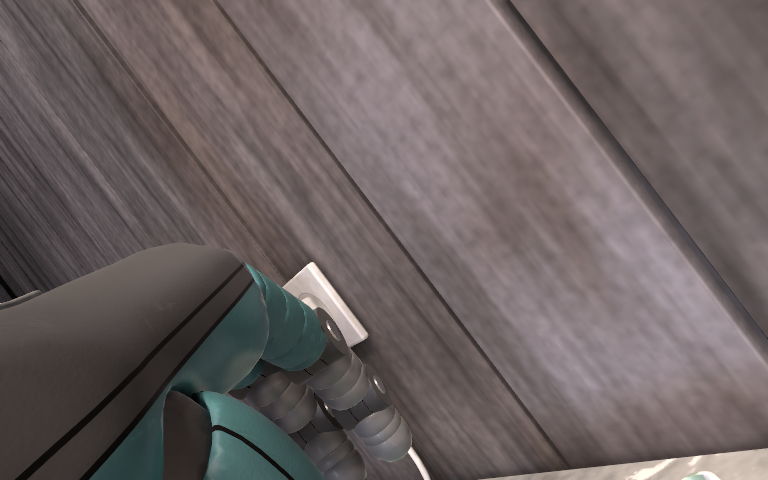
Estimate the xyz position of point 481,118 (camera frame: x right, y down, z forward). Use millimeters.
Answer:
(57, -71, 380)

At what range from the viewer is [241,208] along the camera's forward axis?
0.629m

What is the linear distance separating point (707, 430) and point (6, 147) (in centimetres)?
106.7

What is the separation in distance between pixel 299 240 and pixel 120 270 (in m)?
0.480

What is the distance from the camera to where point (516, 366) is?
47.1 cm

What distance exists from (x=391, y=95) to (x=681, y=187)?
18.4 cm

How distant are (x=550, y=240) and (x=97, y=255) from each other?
32.50 inches

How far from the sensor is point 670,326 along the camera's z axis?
0.364 m

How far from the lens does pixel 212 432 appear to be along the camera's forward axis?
86mm

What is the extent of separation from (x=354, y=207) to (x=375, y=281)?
0.069 m

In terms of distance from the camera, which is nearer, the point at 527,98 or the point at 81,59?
the point at 527,98

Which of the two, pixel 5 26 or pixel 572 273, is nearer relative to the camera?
pixel 572 273

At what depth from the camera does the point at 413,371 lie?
569 mm

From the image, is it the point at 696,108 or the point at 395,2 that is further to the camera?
the point at 395,2

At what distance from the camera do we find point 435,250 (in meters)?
0.466

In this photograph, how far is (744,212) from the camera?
1.012ft

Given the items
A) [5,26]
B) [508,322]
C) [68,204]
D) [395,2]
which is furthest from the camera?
[68,204]

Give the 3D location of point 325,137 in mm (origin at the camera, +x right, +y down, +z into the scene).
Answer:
(-43, -76, 485)

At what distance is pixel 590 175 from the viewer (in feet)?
1.149

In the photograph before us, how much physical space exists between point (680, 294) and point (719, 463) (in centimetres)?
10.5

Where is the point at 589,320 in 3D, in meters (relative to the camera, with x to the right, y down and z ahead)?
(0.127, 0.050, 0.402)

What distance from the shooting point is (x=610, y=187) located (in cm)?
34.6

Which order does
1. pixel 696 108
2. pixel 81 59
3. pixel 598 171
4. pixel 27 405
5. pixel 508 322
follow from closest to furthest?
pixel 27 405 < pixel 696 108 < pixel 598 171 < pixel 508 322 < pixel 81 59
